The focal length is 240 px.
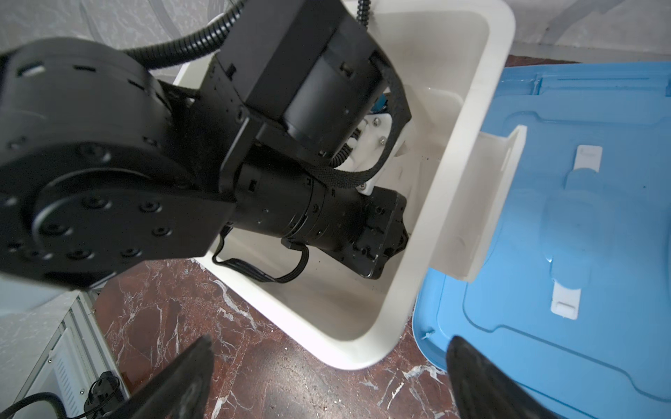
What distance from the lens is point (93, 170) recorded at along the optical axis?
0.223ft

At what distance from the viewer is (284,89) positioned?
0.097 metres

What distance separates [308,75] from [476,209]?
0.394 feet

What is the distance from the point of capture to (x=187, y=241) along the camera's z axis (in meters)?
0.099

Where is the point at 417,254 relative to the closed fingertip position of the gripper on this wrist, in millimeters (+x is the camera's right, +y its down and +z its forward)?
(50, -29, 33)

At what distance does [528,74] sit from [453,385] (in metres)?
0.349

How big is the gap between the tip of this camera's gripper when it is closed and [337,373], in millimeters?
235

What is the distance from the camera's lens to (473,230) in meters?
0.139

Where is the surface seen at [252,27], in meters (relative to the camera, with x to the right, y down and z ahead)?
(-0.029, -0.068, 0.092)

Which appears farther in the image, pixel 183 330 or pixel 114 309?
pixel 114 309

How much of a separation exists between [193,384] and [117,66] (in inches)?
4.23

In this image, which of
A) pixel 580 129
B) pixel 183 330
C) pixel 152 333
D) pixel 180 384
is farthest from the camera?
pixel 152 333

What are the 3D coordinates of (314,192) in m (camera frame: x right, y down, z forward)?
(-0.008, -0.011, 0.151)

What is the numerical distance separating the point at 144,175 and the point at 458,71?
0.223 meters

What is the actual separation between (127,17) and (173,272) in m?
0.449

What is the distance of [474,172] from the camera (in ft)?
0.495

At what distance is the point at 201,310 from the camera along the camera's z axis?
1.294ft

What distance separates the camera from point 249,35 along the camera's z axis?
0.093 meters

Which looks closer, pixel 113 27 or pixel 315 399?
pixel 315 399

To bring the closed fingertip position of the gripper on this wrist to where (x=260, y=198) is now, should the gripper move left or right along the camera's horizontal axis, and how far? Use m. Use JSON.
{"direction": "left", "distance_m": 0.034}

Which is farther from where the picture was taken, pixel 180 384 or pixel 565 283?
pixel 565 283

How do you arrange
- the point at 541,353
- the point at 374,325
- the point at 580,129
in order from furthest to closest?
1. the point at 580,129
2. the point at 541,353
3. the point at 374,325

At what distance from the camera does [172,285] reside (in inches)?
17.19

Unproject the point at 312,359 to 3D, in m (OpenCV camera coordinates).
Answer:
(-0.018, 0.178, 0.303)

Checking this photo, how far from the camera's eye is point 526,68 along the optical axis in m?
0.282

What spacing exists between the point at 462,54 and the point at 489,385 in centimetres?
20.2

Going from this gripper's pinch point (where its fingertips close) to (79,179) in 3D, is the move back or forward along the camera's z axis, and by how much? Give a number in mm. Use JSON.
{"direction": "back", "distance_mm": 28}
